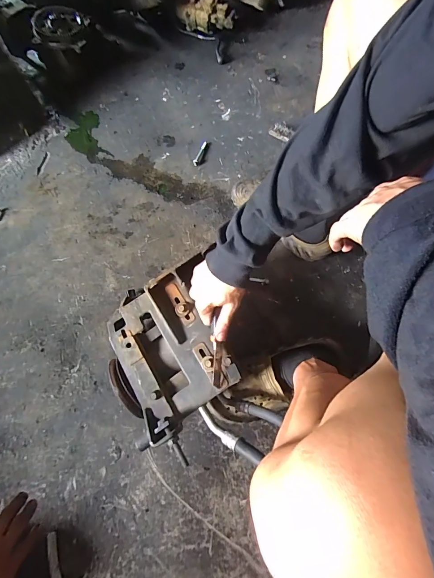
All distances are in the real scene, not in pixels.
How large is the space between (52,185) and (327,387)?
2.937 feet

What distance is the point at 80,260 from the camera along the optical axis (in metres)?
0.805

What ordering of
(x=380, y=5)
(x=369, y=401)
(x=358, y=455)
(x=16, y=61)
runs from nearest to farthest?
1. (x=358, y=455)
2. (x=369, y=401)
3. (x=380, y=5)
4. (x=16, y=61)

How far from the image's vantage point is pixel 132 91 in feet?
3.249

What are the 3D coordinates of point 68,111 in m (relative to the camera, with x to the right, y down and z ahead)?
(-0.501, -0.604, 0.992)

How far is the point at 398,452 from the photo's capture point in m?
0.198

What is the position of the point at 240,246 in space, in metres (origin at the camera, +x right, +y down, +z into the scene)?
(0.032, -0.063, 0.435)

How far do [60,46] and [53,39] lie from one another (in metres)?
0.024

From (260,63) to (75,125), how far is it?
690mm

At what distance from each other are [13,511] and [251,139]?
98.7 centimetres

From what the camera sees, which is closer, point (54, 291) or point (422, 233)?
point (422, 233)

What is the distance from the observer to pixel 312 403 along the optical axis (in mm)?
324

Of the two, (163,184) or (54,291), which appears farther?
(163,184)

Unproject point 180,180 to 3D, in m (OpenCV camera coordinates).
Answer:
(-0.107, -0.326, 0.892)

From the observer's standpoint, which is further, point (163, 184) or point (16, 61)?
point (16, 61)

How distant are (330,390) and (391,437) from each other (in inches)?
5.67

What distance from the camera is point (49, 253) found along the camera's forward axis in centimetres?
81.1

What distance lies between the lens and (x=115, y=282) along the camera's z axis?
0.782 metres

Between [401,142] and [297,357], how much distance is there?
0.413m

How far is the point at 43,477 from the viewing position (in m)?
0.650

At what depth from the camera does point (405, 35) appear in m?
0.249

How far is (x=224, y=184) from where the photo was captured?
0.884m

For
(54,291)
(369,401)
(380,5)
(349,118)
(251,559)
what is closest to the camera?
(369,401)
